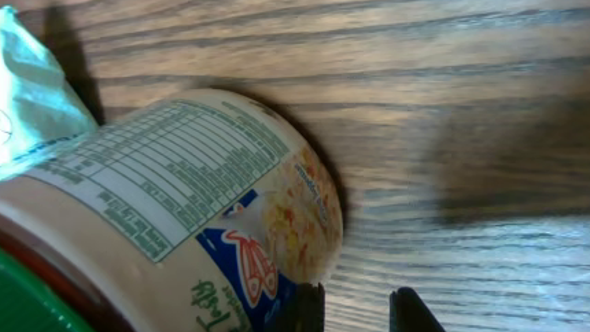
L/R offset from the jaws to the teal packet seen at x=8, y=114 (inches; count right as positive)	-3.9
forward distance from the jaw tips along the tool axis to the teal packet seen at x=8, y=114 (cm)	4.4
